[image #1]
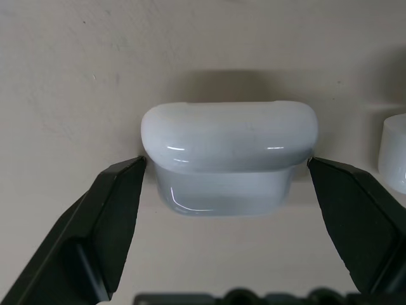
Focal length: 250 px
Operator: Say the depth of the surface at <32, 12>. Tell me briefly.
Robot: 3.1 inches or so.
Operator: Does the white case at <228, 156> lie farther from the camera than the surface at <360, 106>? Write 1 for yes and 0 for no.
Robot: 0
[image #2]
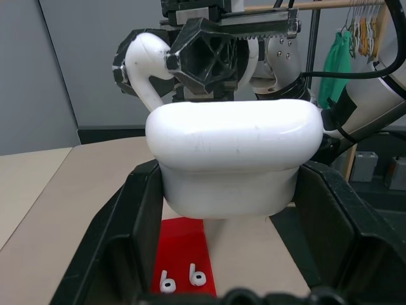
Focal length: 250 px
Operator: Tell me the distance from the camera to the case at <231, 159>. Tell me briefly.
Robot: I'd say 2.9 inches.
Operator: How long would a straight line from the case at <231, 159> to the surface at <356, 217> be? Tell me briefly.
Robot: It comes to 1.4 inches.
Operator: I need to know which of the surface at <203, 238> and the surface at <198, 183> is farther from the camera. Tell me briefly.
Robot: That would be the surface at <203, 238>.
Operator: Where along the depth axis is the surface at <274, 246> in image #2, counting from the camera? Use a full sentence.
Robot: The camera is 12.1 inches from the surface at <274, 246> in image #2.
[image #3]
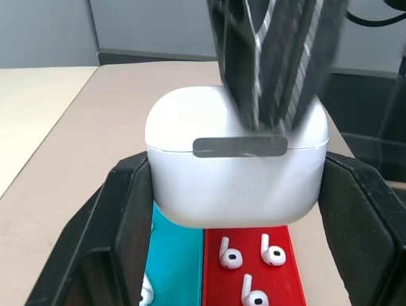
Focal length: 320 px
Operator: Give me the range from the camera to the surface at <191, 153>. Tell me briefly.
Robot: The depth is 3.3 inches.
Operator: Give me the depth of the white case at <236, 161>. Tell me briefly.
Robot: It's about 3.3 inches away.
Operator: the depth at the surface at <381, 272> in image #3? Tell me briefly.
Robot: That's 2.5 inches.
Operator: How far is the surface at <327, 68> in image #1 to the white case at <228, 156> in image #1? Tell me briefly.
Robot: 2.0 inches or so.
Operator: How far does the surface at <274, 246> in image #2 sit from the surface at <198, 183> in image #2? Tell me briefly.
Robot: It comes to 10.3 inches.
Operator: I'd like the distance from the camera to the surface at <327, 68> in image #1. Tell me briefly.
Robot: 3.5 inches or so.
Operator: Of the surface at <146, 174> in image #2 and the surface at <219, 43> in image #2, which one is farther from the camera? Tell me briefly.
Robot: My answer is the surface at <219, 43> in image #2.
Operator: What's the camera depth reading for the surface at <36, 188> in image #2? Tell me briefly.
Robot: 19.6 inches.
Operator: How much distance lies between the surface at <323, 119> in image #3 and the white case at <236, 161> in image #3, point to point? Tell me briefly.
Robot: approx 1.0 inches
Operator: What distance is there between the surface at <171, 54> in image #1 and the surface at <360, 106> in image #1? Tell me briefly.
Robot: That's roughly 2.9 inches.
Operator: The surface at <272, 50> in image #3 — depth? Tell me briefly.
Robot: The depth is 2.7 inches.
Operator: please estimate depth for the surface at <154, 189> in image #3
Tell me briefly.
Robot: I'd say 3.7 inches.
